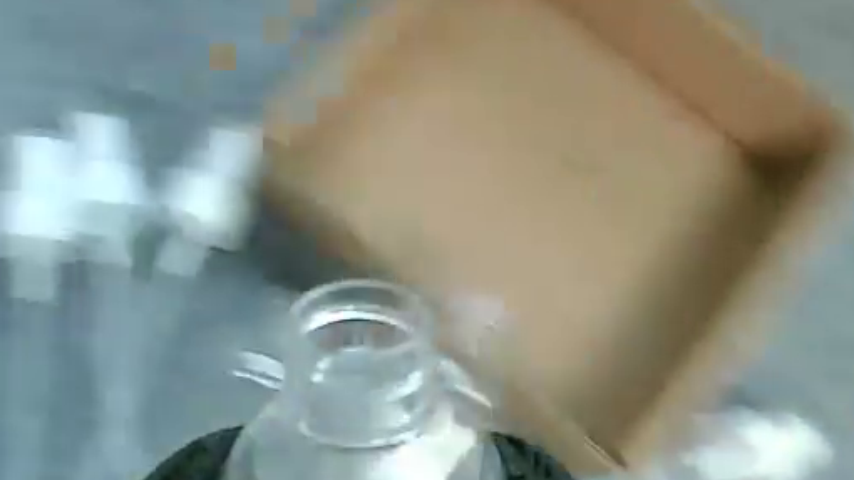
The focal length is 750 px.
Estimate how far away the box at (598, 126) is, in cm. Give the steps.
Actual span ≈ 13.8 cm
Edge pixels: (446, 301), (704, 7)
Apparent span = sqrt((704 - 446)^2 + (301 - 7)^2) = 391 px
Depth = focal length * actual span / apparent span = 750 * 13.8 / 391 = 26.5 cm
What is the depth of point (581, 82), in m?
0.295
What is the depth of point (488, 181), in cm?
27.9
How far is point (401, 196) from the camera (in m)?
0.273
